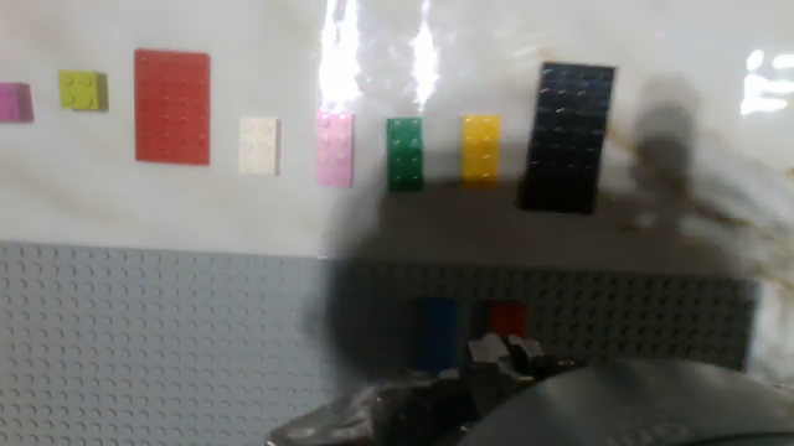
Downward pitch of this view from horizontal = 81°
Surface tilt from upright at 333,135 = 84°
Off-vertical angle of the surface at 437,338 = 84°
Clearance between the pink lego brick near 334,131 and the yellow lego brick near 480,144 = 5.7 cm
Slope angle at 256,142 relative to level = 9°
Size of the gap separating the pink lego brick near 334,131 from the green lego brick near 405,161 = 1.9 cm
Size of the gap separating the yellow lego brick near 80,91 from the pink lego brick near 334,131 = 10.2 cm
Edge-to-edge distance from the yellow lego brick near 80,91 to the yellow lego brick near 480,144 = 17.7 cm
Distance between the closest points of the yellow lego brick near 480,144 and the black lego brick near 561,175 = 1.2 cm
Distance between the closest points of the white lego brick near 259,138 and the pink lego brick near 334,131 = 1.8 cm
